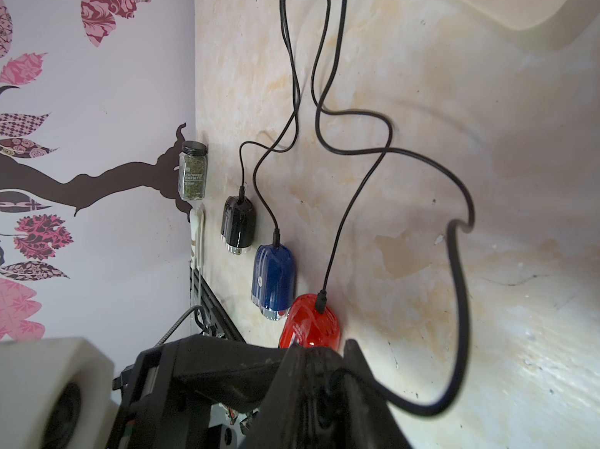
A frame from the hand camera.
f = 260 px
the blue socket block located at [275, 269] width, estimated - 1.9 inches
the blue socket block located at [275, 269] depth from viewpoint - 10.3 inches
